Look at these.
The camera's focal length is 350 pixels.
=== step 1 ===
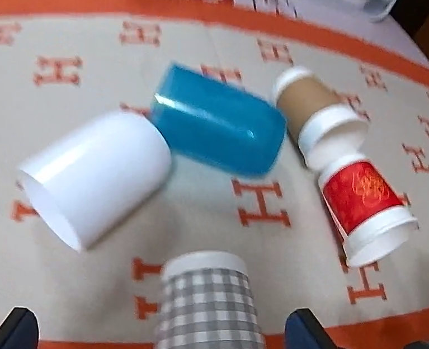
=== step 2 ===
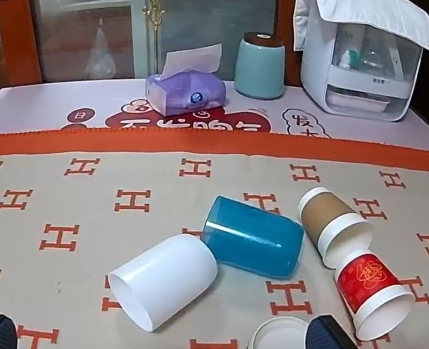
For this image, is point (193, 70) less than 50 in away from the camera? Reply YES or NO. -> YES
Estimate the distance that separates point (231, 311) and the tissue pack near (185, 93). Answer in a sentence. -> That's roughly 17 in.
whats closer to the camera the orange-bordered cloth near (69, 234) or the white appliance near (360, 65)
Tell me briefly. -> the orange-bordered cloth
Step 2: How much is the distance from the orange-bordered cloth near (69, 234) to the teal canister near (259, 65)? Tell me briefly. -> Estimated: 20 in.
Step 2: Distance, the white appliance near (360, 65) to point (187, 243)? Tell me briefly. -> Close to 22 in.
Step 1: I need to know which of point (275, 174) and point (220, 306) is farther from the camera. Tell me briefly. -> point (275, 174)
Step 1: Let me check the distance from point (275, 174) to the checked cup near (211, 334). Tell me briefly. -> About 7 in, straight-line.
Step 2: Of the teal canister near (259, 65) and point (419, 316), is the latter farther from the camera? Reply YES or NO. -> NO
